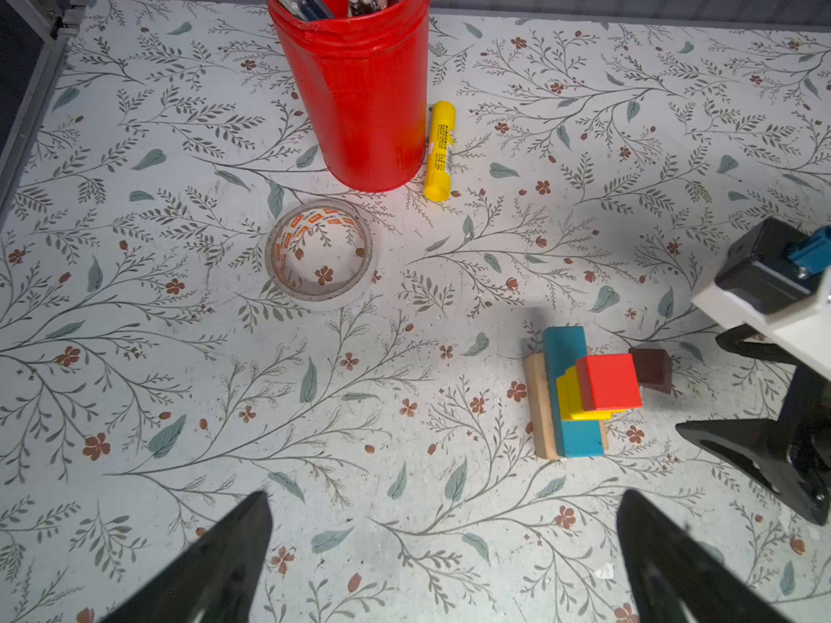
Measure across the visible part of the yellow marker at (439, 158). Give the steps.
Actual span ≈ 10.0 cm
Endpoints: (436, 201), (445, 101)
Span in the image = √((445 − 436)² + (201 − 101)²) = 100 px
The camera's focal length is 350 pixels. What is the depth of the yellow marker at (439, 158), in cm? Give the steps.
Depth = focal length × actual span ÷ span in the image = 350 × 10.0 ÷ 100 = 35.0 cm
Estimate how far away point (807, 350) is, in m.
0.173
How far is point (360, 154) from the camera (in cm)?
30.6
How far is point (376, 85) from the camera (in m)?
0.251
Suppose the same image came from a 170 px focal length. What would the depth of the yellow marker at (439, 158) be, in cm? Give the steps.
Depth = focal length × actual span ÷ span in the image = 170 × 10.0 ÷ 100 = 17.0 cm
